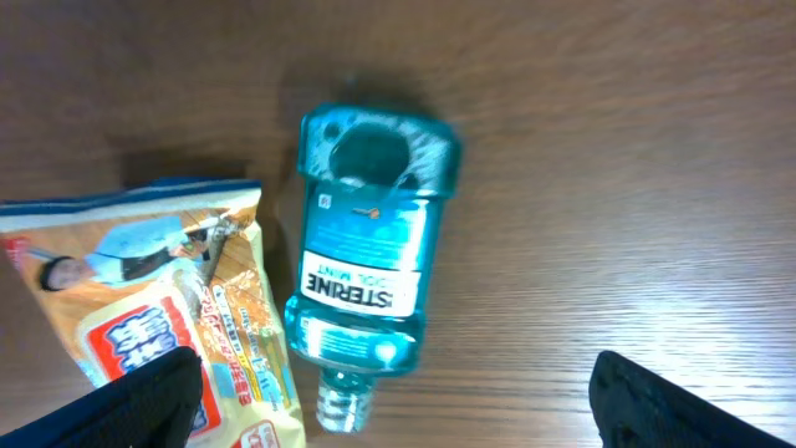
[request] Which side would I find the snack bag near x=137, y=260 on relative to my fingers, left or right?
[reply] left
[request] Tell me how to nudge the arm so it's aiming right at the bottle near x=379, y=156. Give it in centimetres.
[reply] 0.7 centimetres to the left / 2.5 centimetres up
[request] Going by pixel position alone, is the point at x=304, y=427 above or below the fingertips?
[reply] below
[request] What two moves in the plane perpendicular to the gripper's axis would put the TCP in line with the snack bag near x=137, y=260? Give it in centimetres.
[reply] 12.3 centimetres to the left / 2.4 centimetres down
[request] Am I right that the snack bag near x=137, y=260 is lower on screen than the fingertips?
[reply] no
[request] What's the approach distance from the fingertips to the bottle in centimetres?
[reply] 9.8 centimetres
